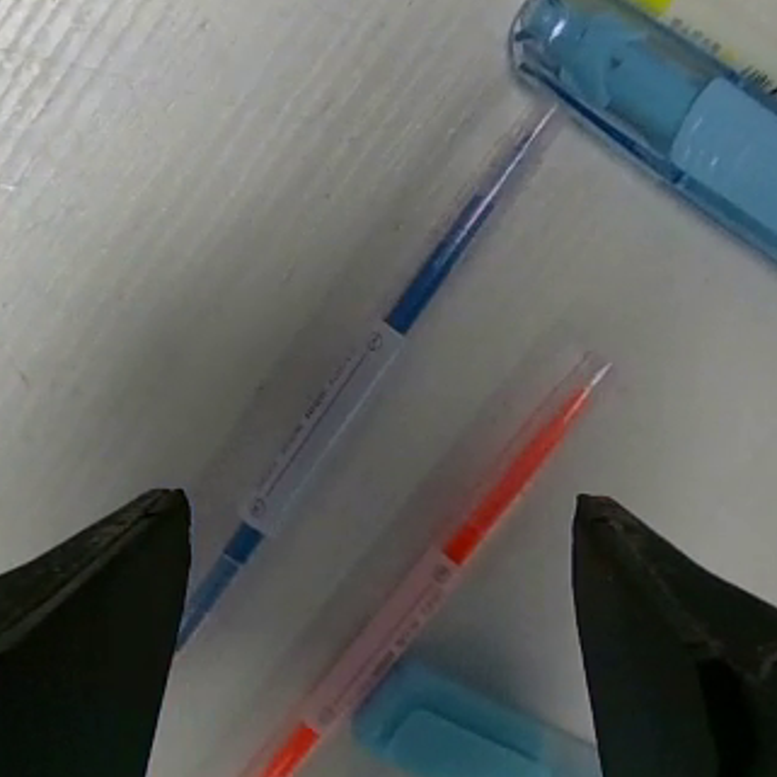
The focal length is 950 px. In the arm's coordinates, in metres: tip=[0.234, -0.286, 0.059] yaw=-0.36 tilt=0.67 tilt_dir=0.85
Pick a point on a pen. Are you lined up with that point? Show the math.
Pen: at (436, 574)
Going straight down, the gripper lands at: (324, 430)
Gap right in the image ~ 0.024 m
Gap up in the image ~ -0.035 m
Image right, in the arm's axes = (cos(yaw), sin(yaw)) = (cos(-0.36), sin(-0.36)) = (0.936, -0.352)
Image up, in the arm's axes = (-sin(yaw), cos(yaw)) = (0.352, 0.936)
Move = gap right * image right + gap up * image up = 0.024 * (0.936, -0.352) + (-0.035) * (0.352, 0.936) = (0.010, -0.041) m
New position = tip + move = (0.234, -0.286) + (0.010, -0.041) = (0.244, -0.327) m
Length of the move = sqrt(0.010**2 + (-0.041)**2) = 0.042 m
Lined up (within 0.02 m)? 0.042 >= 0.02, so no
